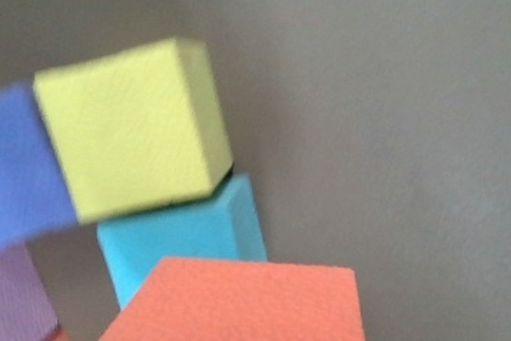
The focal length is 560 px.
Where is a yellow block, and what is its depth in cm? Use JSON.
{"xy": [133, 116], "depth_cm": 21.9}
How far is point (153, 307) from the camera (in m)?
0.136
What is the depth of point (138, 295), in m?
0.142
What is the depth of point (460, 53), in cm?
25.9
